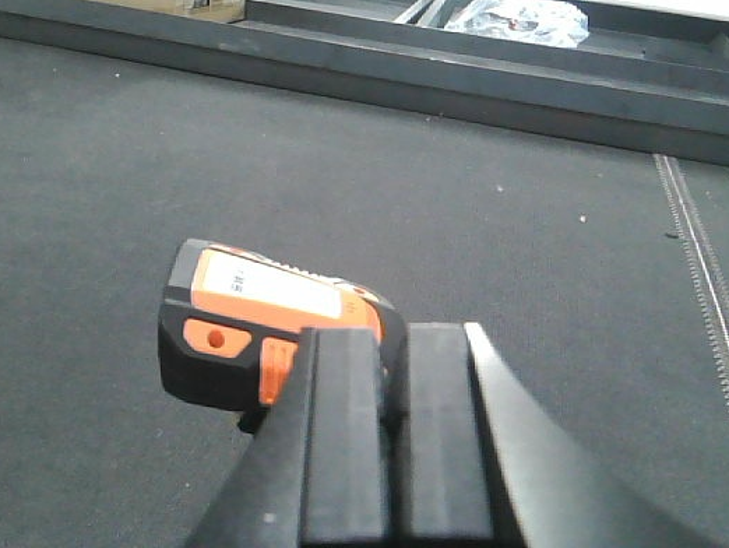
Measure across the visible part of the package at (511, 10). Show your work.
Physical size ~ 28.0 cm
Edge pixels: (470, 5), (587, 22)
Size in pixels = sqrt((587 - 470)**2 + (22 - 5)**2) = 118 px
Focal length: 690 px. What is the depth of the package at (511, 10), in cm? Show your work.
Distance = focal length * physical size / size in pixels = 690 * 28.0 / 118 = 163.7 cm
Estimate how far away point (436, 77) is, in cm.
90.9
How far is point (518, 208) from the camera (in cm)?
73.1
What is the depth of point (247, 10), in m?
1.235
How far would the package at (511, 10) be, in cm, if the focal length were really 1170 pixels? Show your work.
Distance = focal length * physical size / size in pixels = 1170 * 28.0 / 118 = 277.6 cm
